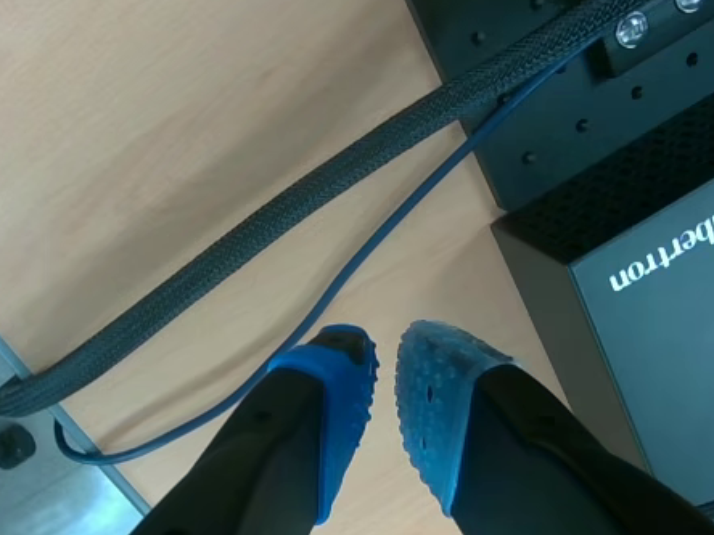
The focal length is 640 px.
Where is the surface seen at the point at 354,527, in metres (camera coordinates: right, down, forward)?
(-0.001, 0.157, 0.368)

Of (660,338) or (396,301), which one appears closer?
(660,338)

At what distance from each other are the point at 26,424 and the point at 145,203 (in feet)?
2.858

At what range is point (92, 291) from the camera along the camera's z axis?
11.61 inches

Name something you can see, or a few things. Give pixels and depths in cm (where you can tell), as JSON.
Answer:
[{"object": "black box", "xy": [711, 346], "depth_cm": 28.8}, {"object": "black braided cable", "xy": [291, 216]}]

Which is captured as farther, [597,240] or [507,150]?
[507,150]

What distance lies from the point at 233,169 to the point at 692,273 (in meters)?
0.207

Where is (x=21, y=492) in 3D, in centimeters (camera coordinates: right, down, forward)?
(-57.2, 38.3, 101.8)

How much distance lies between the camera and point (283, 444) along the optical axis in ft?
0.272

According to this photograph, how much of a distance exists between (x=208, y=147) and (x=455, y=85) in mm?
112

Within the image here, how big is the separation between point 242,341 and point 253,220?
7.1 centimetres

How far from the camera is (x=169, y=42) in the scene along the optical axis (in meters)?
0.276

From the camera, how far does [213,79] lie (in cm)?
28.4

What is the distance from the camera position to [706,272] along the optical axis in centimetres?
27.7

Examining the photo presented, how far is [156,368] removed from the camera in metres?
0.314

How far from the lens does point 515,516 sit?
8.7 centimetres

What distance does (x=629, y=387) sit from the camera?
28.3 centimetres

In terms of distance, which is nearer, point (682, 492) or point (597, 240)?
point (597, 240)
